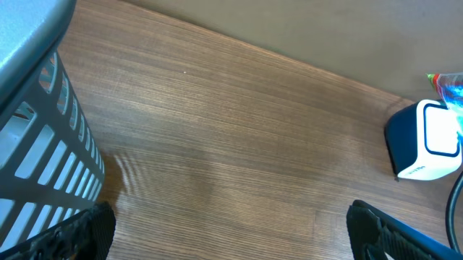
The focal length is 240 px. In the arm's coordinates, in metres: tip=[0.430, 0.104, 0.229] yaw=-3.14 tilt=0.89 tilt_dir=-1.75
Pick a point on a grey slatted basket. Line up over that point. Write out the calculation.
Grey slatted basket: pixel (71, 170)
Spot straight below the gripper: (191, 227)
Offset right in the picture ≈ -0.102 m
Offset up in the picture ≈ 0.034 m
Picture right, in the arm's axes = (cos(yaw), sin(yaw)) = (cos(-3.14), sin(-3.14)) = (-1.000, -0.002)
Picture up, in the arm's axes = (-sin(yaw), cos(yaw)) = (0.002, -1.000)
Move = offset right * picture right + offset up * picture up = -0.102 * (-1.000, -0.002) + 0.034 * (0.002, -1.000) = (0.102, -0.034) m
Target = tip + move = (0.430, 0.104) + (0.102, -0.034) = (0.532, 0.070) m
Length of the move = sqrt(0.102^2 + (-0.034)^2) = 0.108 m
Lined up to begin with (within 0.02 m)? 0.108 >= 0.02, so no
